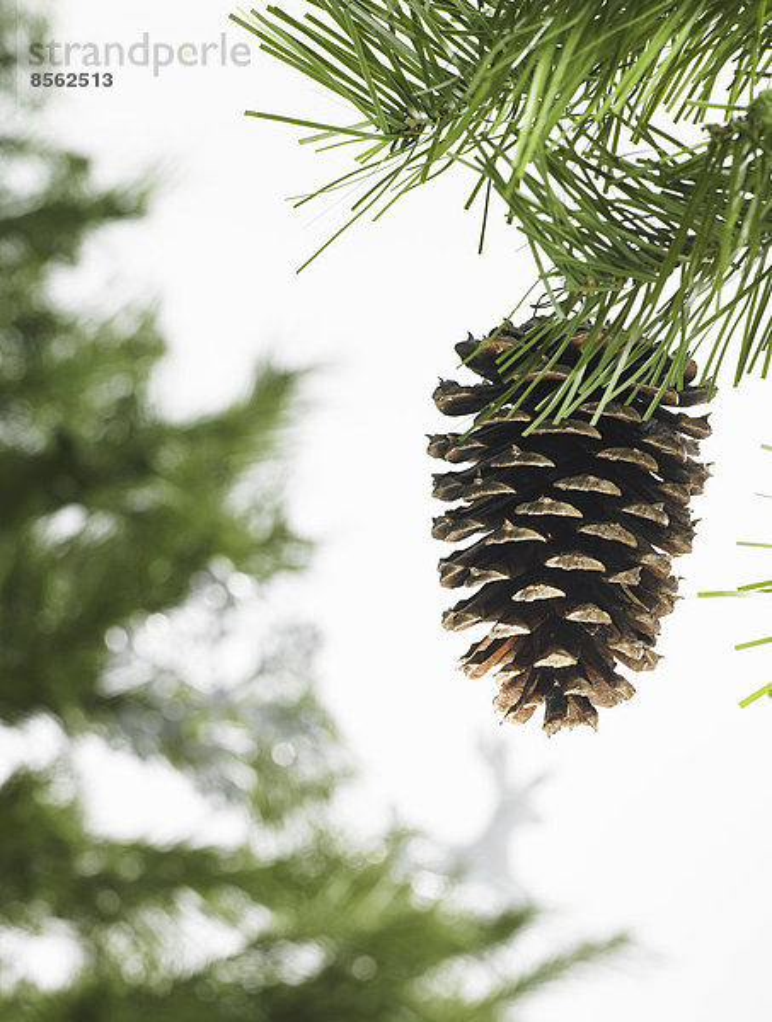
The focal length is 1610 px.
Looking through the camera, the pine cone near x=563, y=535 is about 0.37 m away.
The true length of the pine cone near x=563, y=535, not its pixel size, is 0.09 m.
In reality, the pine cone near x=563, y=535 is 0.06 m wide.
